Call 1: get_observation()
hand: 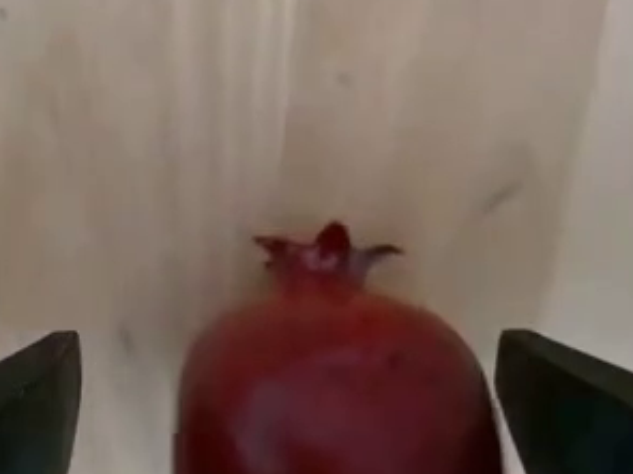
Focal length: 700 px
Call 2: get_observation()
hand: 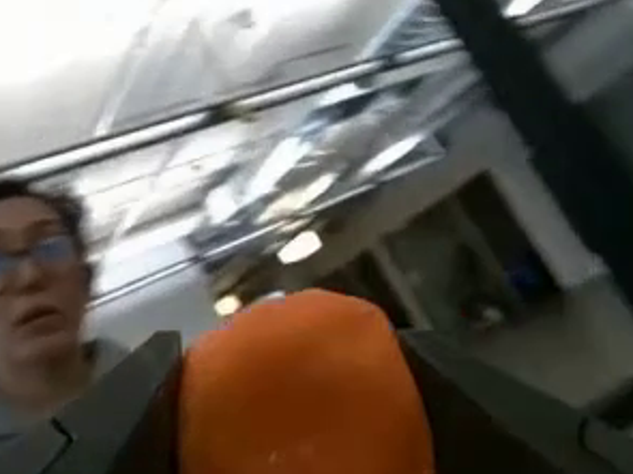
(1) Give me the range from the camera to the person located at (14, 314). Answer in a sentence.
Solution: The range from the camera to the person located at (14, 314) is 62.1 cm.
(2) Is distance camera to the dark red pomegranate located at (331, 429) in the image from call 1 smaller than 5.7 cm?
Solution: No
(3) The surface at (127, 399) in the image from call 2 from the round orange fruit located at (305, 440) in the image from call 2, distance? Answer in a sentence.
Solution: The distance of the surface at (127, 399) in the image from call 2 from the round orange fruit located at (305, 440) in the image from call 2 is about 2.5 cm.
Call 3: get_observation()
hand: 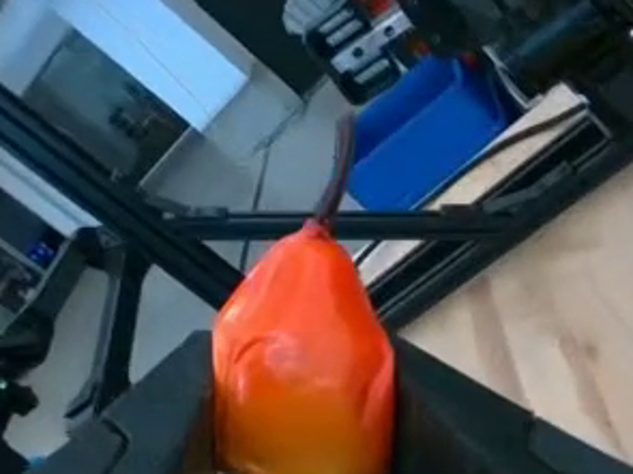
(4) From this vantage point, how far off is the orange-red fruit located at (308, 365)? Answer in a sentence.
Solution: The camera is separated from the orange-red fruit located at (308, 365) by 8.8 cm.
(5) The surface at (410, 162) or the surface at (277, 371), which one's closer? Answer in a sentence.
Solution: Depth-wise, of the surface at (277, 371) and the surface at (410, 162), the nearer is the surface at (277, 371).
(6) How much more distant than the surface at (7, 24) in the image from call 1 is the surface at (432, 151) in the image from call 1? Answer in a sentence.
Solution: Measured from the camera, the surface at (432, 151) in the image from call 1 sits behind the surface at (7, 24) in the image from call 1 by 2.0 cm.
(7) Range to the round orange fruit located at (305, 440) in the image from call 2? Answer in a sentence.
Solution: The image puts the round orange fruit located at (305, 440) in the image from call 2 at a depth of 8.9 cm.
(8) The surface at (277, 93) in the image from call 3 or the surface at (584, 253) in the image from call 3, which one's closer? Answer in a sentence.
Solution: Depth-wise, of the surface at (584, 253) in the image from call 3 and the surface at (277, 93) in the image from call 3, the nearer is the surface at (584, 253) in the image from call 3.
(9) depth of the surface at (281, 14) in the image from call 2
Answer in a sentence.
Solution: In camera coordinates, the surface at (281, 14) in the image from call 2 has a depth of 372.2 cm.
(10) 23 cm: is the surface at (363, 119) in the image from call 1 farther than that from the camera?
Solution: No
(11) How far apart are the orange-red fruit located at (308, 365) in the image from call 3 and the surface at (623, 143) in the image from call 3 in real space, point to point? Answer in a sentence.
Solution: The direct distance between the orange-red fruit located at (308, 365) in the image from call 3 and the surface at (623, 143) in the image from call 3 works out to 55.2 cm.
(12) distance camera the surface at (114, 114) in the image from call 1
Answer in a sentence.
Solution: In camera coordinates, the surface at (114, 114) in the image from call 1 has a depth of 10.2 cm.
